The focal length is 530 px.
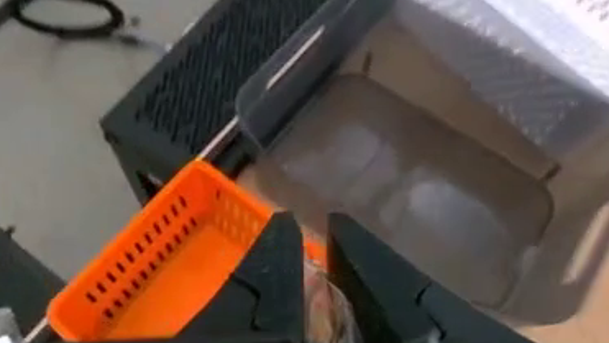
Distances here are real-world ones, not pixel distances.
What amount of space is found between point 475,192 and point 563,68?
0.316 ft

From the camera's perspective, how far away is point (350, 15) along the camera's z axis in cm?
34.5

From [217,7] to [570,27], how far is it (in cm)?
49.3

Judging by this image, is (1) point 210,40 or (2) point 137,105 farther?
(1) point 210,40

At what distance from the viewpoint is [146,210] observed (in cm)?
27.5

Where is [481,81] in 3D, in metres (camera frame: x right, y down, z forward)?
(0.114, -0.059, 0.349)

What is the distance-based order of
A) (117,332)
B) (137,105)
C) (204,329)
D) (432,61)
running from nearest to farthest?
1. (204,329)
2. (117,332)
3. (432,61)
4. (137,105)

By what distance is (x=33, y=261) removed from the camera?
0.647 metres

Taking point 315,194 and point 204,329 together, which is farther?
point 315,194

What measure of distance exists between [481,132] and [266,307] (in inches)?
13.16

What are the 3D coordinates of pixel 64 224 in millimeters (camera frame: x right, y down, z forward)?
(-541, 119, 1169)

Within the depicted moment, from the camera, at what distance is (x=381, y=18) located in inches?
14.16

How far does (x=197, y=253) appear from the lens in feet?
1.057

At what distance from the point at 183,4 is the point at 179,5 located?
11 millimetres

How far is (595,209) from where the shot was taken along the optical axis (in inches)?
11.99

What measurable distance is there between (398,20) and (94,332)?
26.8 cm

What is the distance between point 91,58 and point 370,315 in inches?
57.82

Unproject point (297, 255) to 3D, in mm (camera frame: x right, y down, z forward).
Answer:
(-1, 13, 85)

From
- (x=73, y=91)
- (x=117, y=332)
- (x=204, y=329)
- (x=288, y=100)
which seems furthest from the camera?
(x=73, y=91)

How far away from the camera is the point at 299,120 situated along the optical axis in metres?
0.374

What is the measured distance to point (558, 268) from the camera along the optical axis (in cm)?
29.9

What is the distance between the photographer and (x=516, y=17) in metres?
0.318

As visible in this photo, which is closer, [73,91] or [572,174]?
[572,174]
